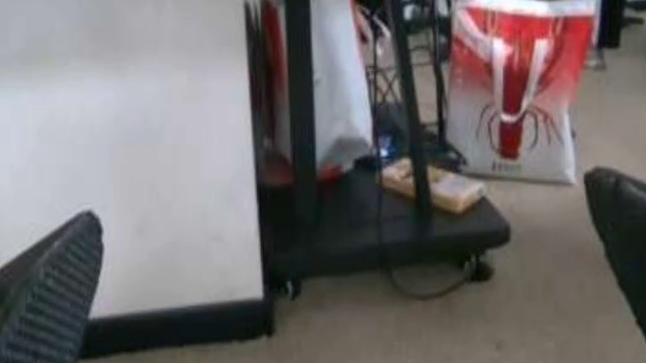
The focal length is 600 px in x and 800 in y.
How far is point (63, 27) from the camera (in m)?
0.797
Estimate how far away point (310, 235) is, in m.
1.040
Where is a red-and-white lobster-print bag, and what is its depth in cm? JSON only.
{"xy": [520, 48], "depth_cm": 130.3}
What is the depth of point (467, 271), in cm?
105.9
